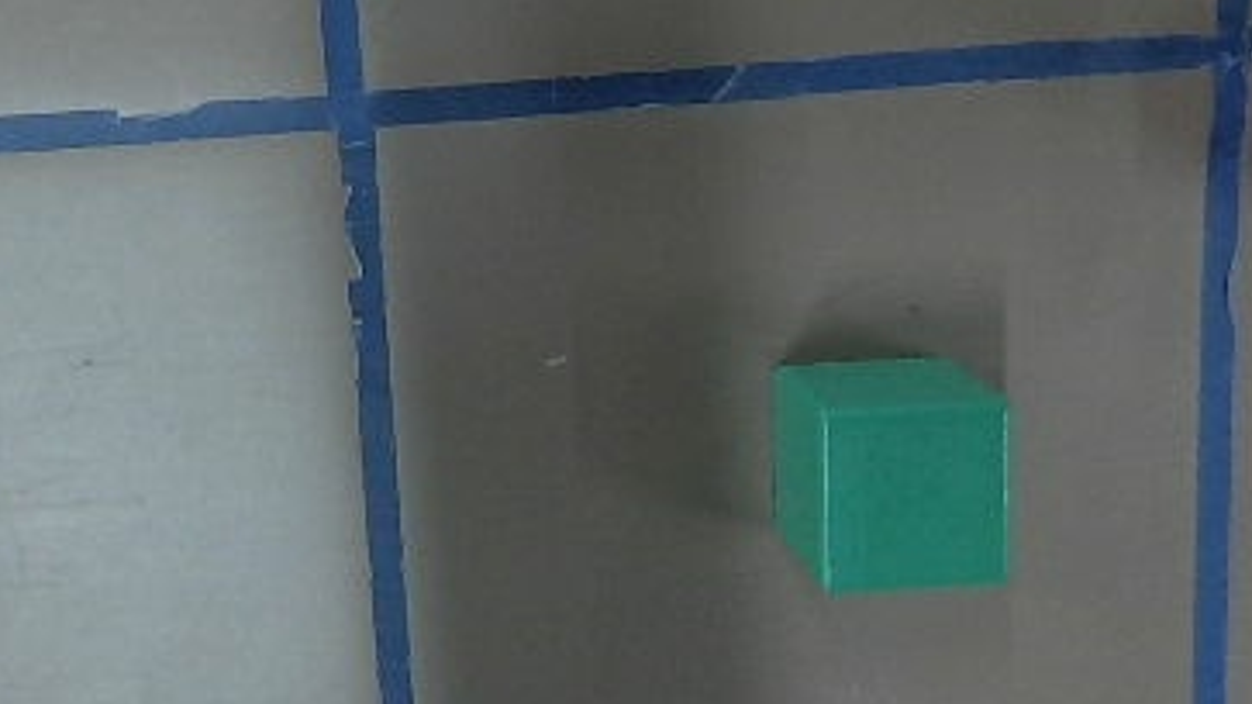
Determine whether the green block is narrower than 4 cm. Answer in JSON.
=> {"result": false}
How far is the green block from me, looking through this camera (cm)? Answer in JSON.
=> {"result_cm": 41}
